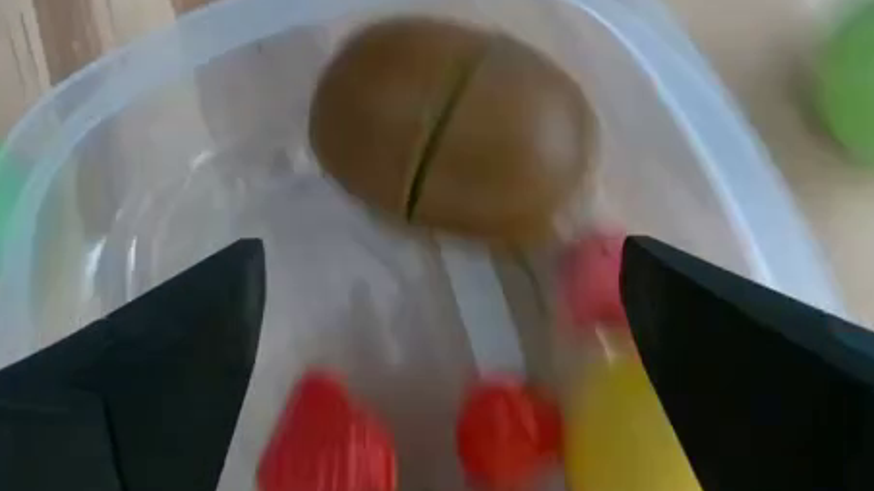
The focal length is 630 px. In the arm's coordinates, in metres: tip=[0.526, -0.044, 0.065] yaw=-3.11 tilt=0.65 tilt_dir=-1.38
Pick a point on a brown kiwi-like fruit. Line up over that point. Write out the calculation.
Brown kiwi-like fruit: at (453, 124)
Spot straight below the gripper: (456, 292)
Offset right in the picture ≈ 0.001 m
Offset up in the picture ≈ 0.032 m
Picture right, in the arm's axes = (cos(yaw), sin(yaw)) = (cos(-3.11), sin(-3.11)) = (-1.000, -0.032)
Picture up, in the arm's axes = (-sin(yaw), cos(yaw)) = (0.032, -1.000)
Move = offset right · picture right + offset up · picture up = 0.001 · (-1.000, -0.032) + 0.032 · (0.032, -1.000) = (0.000, -0.032) m
Target = tip + move = (0.526, -0.044) + (0.000, -0.032) = (0.526, -0.076) m
Distance to move = √(0.000² + (-0.032)²) = 0.032 m
Lined up before moving (within 0.02 m)? 0.032 ≥ 0.02, so no
